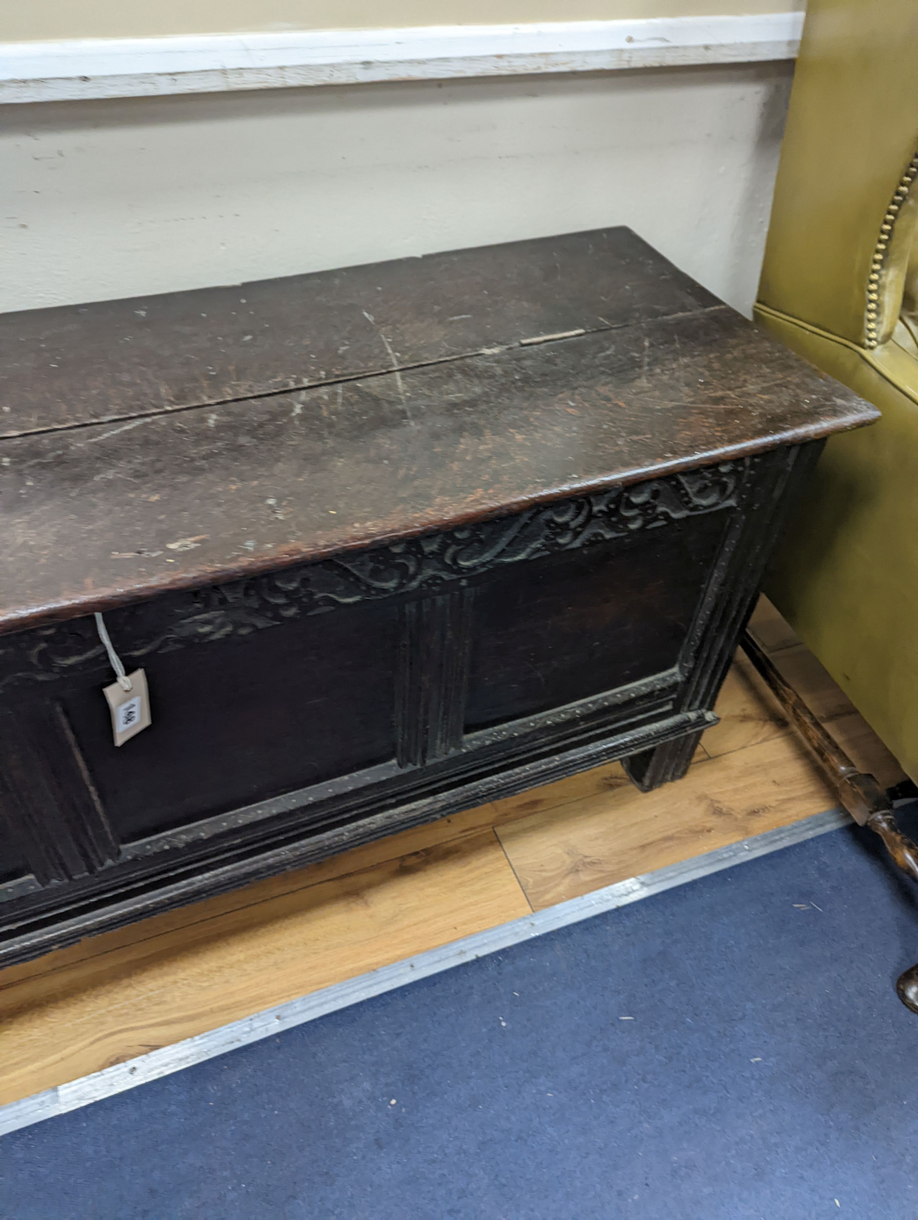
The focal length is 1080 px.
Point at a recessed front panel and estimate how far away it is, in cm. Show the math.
Location: (246, 721)
Opposite edges: (93, 780), (393, 658)
Size in the image = √((393 − 93)² + (780 − 658)²) = 324 px
Physical size ≈ 29.5 cm
Depth = focal length × physical size ÷ size in the image = 1080 × 29.5 ÷ 324 = 98.3 cm
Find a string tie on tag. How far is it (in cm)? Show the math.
Location: (112, 654)
Opposite edges: (95, 612), (127, 689)
Size in the image = √((127 − 95)² + (689 − 612)²) = 83 px
Physical size ≈ 6.6 cm
Depth = focal length × physical size ÷ size in the image = 1080 × 6.6 ÷ 83 = 85.9 cm
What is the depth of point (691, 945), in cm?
126.8
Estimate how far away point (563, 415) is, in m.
0.966
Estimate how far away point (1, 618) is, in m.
0.764
